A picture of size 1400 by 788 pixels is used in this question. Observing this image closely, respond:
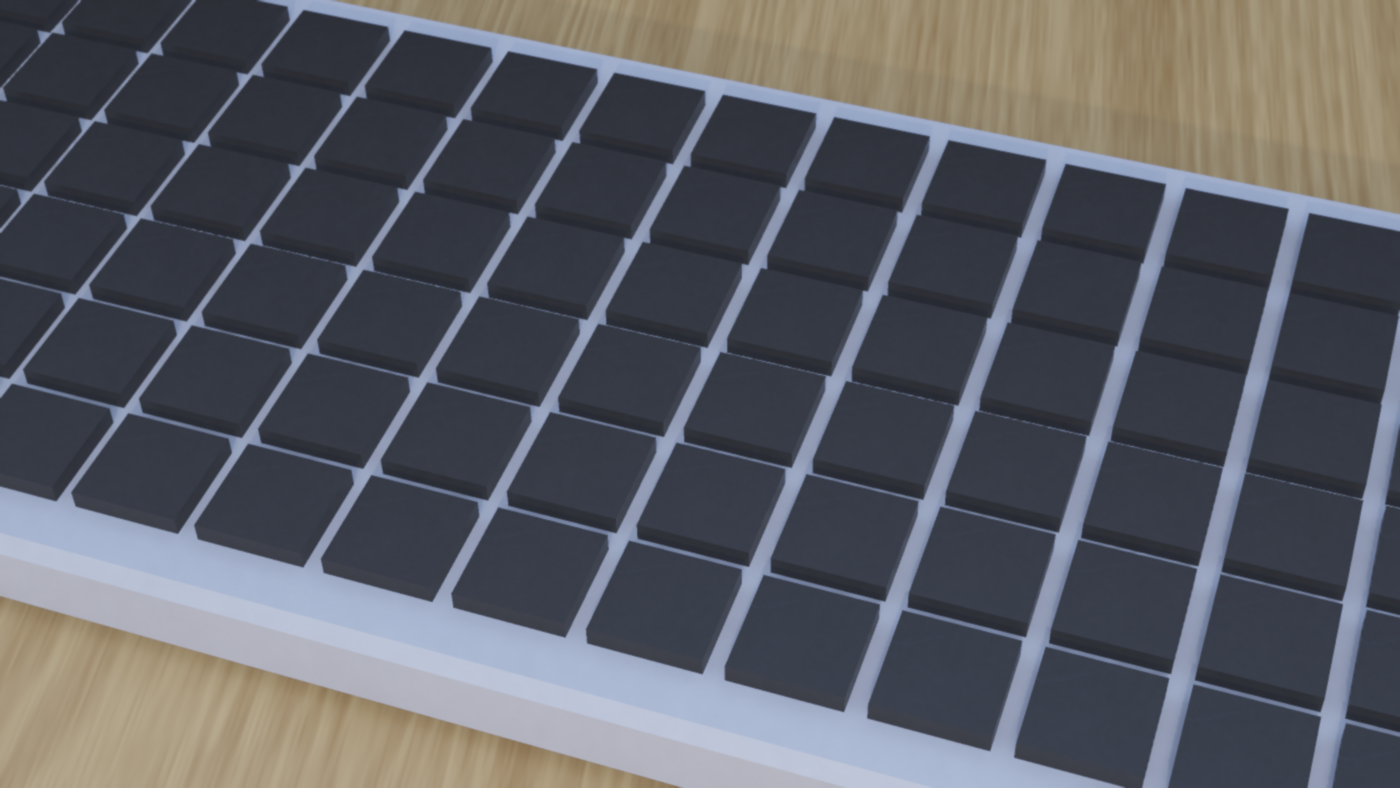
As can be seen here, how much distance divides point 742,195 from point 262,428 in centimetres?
8.4

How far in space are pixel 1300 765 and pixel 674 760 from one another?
0.078 meters

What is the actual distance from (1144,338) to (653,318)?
0.235ft

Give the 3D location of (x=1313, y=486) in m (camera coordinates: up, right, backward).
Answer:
(-0.013, 0.085, -0.315)

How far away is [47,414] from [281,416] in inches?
1.32

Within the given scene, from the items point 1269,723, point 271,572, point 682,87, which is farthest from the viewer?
point 682,87

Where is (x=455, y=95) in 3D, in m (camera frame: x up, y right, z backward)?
(0.049, -0.040, -0.375)

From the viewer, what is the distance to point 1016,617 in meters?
0.296

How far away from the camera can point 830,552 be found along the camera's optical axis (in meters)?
0.304

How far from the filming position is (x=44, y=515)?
31.6 cm

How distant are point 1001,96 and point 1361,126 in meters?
0.061

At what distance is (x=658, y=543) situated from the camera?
1.016 feet

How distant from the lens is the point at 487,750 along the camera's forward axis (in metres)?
0.304

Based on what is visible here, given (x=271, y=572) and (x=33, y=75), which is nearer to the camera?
(x=271, y=572)

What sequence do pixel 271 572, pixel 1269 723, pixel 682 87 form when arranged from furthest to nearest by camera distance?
1. pixel 682 87
2. pixel 271 572
3. pixel 1269 723

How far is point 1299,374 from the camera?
32.7 cm

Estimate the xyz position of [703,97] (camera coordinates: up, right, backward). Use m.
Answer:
(0.049, 0.001, -0.374)

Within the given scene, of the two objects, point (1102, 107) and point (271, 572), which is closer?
point (271, 572)

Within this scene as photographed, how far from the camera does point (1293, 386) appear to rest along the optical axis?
1.065 feet

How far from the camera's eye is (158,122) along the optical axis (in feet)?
1.218

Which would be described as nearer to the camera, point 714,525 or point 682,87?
point 714,525

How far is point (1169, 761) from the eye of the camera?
28.4 centimetres

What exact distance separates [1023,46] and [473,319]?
0.417 feet
